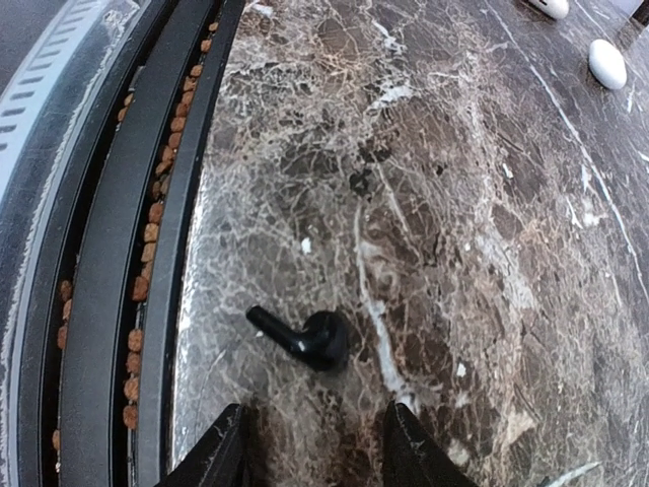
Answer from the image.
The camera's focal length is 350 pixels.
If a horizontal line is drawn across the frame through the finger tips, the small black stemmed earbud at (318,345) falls above it.
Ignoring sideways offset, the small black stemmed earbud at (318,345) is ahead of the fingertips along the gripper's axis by 0.5 in.
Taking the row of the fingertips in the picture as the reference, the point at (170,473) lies below it.
